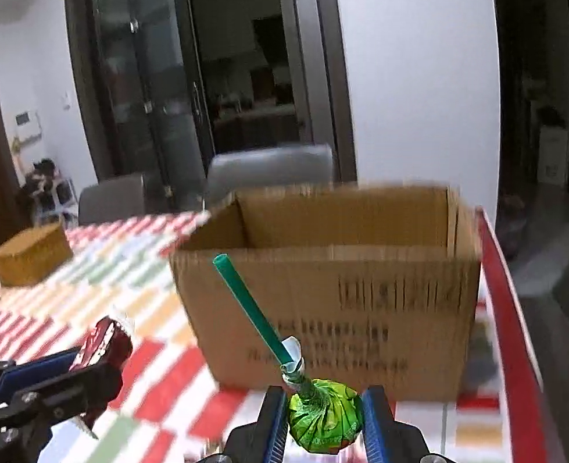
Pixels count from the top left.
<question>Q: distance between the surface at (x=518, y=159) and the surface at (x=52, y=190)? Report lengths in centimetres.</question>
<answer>Best guess: 418.5 cm.</answer>
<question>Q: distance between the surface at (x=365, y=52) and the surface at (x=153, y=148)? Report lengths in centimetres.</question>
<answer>Best guess: 125.6 cm.</answer>
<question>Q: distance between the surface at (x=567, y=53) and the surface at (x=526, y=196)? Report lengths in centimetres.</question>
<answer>Best guess: 155.7 cm.</answer>
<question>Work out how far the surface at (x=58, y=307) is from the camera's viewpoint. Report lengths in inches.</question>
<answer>It's about 22.6 in away.</answer>
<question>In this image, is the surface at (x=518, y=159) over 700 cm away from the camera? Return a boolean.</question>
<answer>false</answer>
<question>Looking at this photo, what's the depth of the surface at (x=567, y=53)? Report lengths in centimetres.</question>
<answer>Around 226.8 cm.</answer>
